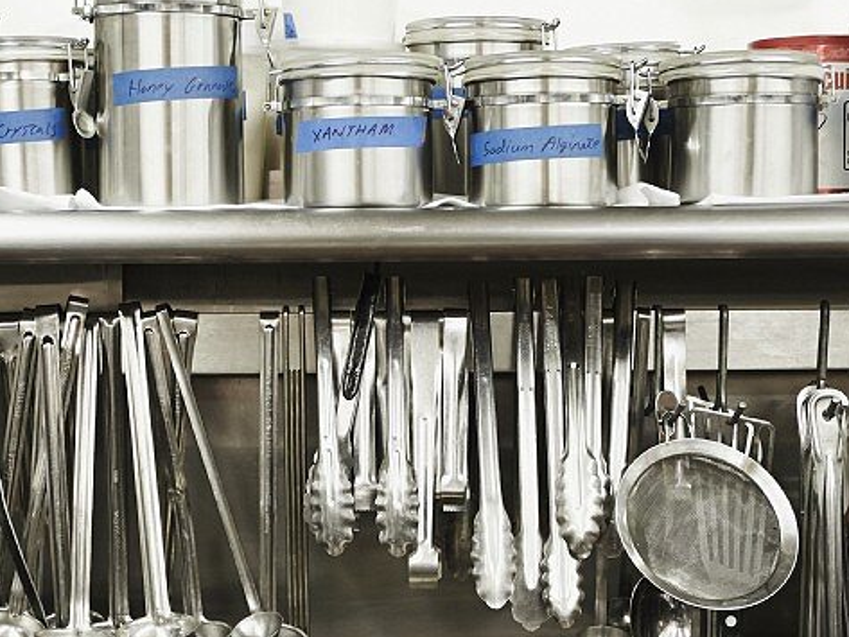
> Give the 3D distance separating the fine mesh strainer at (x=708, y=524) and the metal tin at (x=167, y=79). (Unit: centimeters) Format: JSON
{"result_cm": 55.2}
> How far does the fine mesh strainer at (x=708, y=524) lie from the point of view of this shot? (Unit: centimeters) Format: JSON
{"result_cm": 202.2}
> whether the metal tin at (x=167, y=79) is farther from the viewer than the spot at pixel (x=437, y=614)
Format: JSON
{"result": false}
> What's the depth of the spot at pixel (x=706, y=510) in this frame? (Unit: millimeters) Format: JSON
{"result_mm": 2026}
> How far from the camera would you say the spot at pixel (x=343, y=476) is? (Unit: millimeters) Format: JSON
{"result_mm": 2026}
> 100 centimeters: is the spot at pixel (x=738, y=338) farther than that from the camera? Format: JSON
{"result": true}
